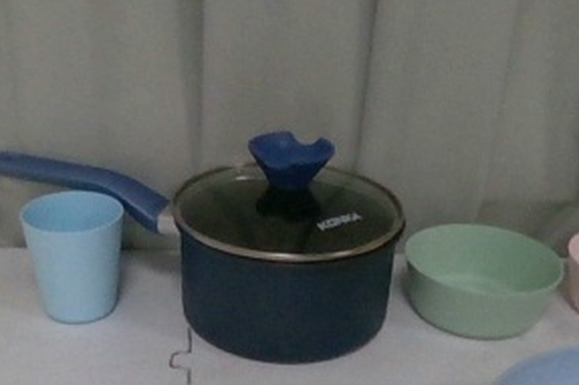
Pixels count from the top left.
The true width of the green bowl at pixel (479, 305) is 110 mm.
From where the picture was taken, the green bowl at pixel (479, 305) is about 585 mm away.
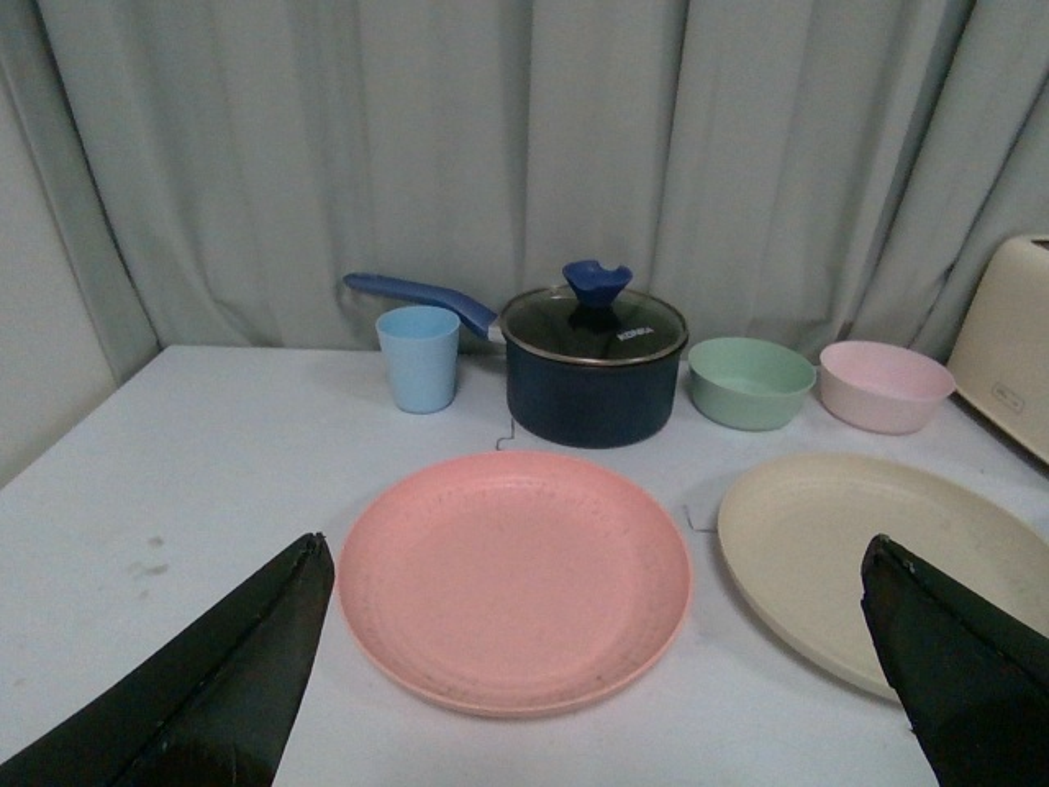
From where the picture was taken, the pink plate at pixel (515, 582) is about 442 mm away.
